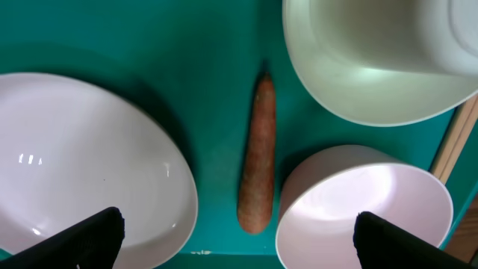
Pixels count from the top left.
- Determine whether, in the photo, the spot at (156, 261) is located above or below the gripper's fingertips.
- In the photo, the spot at (156, 261) is below the gripper's fingertips.
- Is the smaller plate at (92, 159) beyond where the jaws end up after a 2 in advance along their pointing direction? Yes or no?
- Yes
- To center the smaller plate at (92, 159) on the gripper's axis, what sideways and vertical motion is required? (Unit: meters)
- Move 0.114 m to the left and 0.027 m down.
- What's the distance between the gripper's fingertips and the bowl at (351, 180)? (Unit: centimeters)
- Distance is 14.2 cm.
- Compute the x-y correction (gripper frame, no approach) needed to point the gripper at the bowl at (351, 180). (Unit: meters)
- The sideways and vertical offset from the gripper's axis to the bowl at (351, 180) is 0.093 m to the right and 0.050 m down.
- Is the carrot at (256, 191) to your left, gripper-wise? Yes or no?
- No
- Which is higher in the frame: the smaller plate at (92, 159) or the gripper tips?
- The smaller plate at (92, 159) is higher in the frame.
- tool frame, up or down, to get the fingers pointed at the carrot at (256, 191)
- In gripper coordinates, the vertical direction toward the carrot at (256, 191) is down.
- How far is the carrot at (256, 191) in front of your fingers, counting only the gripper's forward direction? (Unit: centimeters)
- Estimated 7.0 cm.
